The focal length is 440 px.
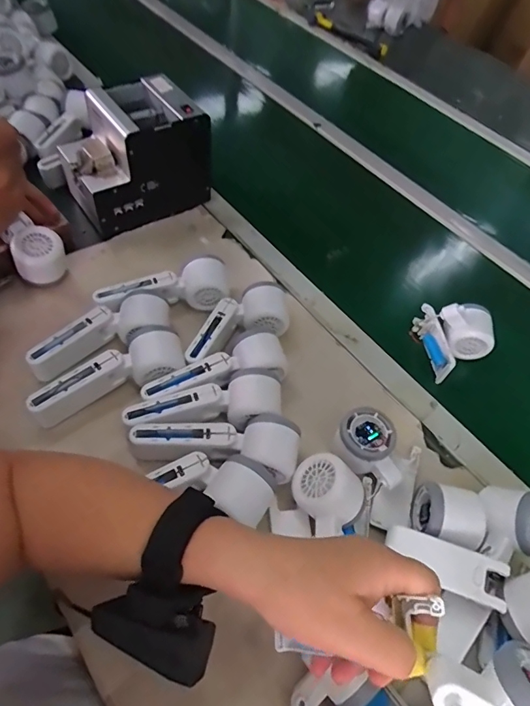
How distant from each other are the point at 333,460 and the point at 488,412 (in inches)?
11.90

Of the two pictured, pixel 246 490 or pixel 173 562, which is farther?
pixel 246 490

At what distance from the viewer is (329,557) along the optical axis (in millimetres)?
253

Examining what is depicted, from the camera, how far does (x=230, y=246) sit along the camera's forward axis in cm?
65.0

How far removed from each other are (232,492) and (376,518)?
150 mm

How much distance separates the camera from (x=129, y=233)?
634mm

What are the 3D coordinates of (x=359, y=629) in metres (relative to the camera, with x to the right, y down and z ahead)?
(0.049, 0.143, 0.227)

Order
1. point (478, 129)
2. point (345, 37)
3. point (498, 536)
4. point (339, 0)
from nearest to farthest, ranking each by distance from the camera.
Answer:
point (498, 536) → point (478, 129) → point (345, 37) → point (339, 0)

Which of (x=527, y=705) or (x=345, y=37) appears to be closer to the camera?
(x=527, y=705)

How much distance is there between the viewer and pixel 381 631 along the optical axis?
0.228 m

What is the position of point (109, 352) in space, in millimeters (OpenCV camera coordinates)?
(-166, 0, 474)

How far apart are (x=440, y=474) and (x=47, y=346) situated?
1.467 ft

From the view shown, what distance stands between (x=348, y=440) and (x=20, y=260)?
420mm

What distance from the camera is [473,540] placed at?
0.406 meters

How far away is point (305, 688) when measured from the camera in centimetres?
34.3

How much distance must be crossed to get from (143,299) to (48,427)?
169 millimetres

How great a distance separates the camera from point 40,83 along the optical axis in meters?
0.690

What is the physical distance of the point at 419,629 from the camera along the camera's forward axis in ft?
0.839

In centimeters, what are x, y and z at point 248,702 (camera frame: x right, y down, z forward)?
(-1.3, 27.8, 35.1)

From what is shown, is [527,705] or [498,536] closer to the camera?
[527,705]

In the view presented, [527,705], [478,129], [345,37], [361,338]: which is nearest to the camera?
[527,705]

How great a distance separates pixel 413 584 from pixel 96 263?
550 mm

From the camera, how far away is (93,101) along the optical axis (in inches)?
21.95
